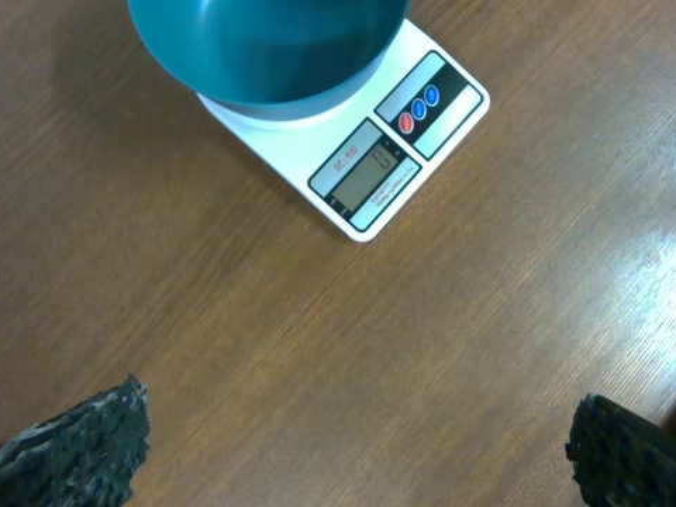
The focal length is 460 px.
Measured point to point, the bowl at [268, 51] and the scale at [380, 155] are 0.11 metres apart.
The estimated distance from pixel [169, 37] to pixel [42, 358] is 0.25 metres.
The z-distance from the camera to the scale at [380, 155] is 0.34 metres.
